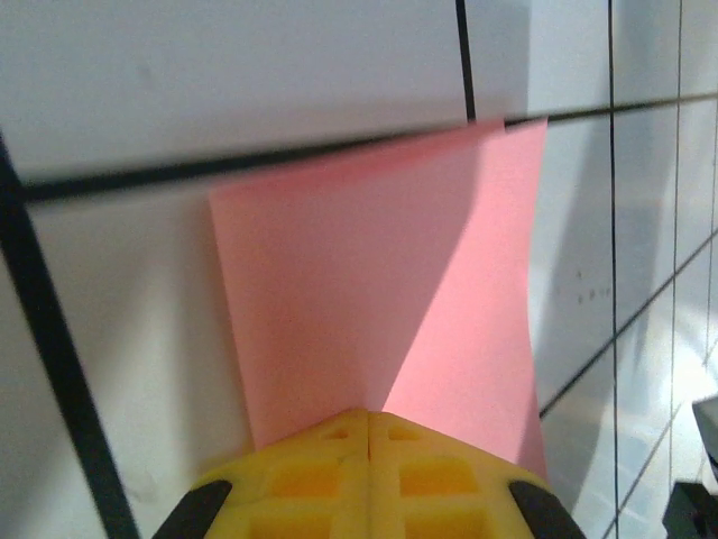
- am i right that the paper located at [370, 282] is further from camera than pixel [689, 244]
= No
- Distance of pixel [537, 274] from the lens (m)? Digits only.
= 0.146
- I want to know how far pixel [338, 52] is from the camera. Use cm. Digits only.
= 8.4
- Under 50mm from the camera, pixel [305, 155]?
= No
